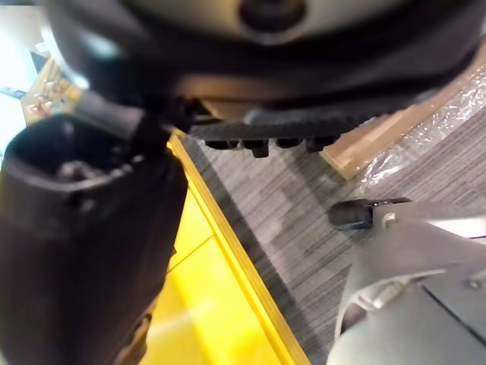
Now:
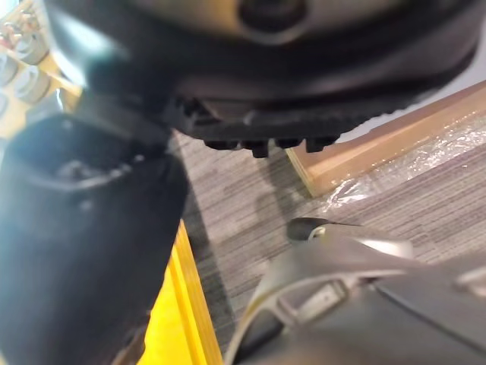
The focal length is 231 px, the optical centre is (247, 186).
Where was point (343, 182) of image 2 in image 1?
[374, 159]
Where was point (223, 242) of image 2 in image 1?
[271, 241]
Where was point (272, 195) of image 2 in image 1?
[306, 187]
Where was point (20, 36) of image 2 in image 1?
[50, 103]
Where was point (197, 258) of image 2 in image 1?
[252, 260]
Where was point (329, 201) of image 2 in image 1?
[364, 180]
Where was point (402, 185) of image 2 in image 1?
[437, 146]
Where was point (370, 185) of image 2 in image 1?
[403, 155]
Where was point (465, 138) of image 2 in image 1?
out of view
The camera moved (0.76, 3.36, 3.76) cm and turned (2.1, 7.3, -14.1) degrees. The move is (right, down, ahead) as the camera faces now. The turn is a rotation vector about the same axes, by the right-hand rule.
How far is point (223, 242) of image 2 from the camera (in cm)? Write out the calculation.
Same point in image 1: (271, 241)
Lens distortion: small
Corrected for the turn = (271, 241) rotated by (-2.1, -7.3, 14.1) degrees = (227, 250)
Disparity in y = 250 - 242 = 8 px, too small to triangulate
Estimated depth ≈ 65.0 cm
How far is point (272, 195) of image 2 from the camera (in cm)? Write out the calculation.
Same point in image 1: (306, 187)
Lens distortion: small
Corrected for the turn = (306, 187) rotated by (-2.1, -7.3, 14.1) degrees = (273, 206)
Disparity in y = 206 - 195 = 11 px
Pixels from centre = 206 - 186 = 20 px
Depth = (focal length · move down - pixels from centre · move ahead) / disparity = (231 · 3.36 - 20 · 3.76) / 11 = (776.16 - 75.2) / 11 = 700.96 / 11 = 63.7 cm
